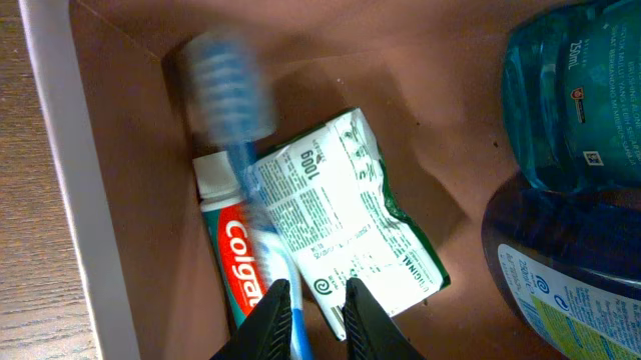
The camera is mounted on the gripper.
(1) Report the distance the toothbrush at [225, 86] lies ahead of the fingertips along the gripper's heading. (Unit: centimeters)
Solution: Roughly 5.3 cm
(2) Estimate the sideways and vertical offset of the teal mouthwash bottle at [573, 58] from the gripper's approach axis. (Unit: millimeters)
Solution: 96 mm to the right; 60 mm up
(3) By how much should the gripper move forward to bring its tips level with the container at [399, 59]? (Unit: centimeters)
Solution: Roughly 9.8 cm
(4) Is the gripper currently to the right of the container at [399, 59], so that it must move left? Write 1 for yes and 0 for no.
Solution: 0
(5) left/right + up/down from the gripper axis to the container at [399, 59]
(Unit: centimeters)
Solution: 3.8 cm to the right; 5.6 cm up
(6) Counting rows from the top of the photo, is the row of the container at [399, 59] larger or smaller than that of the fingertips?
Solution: Smaller
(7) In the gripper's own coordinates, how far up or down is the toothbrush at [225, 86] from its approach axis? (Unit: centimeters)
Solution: 5.1 cm up
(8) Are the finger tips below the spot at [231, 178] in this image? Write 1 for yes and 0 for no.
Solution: 1
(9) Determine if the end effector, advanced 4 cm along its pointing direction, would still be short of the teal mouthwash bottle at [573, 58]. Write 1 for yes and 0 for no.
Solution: 1
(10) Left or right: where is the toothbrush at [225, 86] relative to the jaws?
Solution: Left
